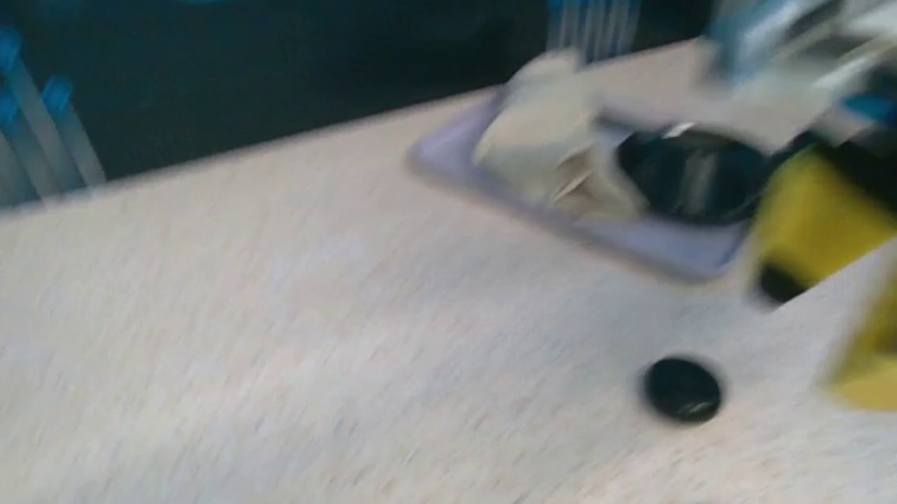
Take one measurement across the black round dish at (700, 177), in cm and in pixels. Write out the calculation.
Actual size: about 12.9 cm
Edge pixels: (617, 150), (757, 197)
Apparent size = sqrt((757 - 617)^2 + (197 - 150)^2) = 148 px
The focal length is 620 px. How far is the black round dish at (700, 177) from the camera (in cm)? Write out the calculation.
Depth = focal length * actual size / apparent size = 620 * 12.9 / 148 = 54.0 cm
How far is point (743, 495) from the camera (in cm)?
34.6
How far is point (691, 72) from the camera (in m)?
0.742
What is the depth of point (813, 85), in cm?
18.3
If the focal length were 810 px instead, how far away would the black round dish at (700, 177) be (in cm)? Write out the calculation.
Depth = focal length * actual size / apparent size = 810 * 12.9 / 148 = 70.6 cm
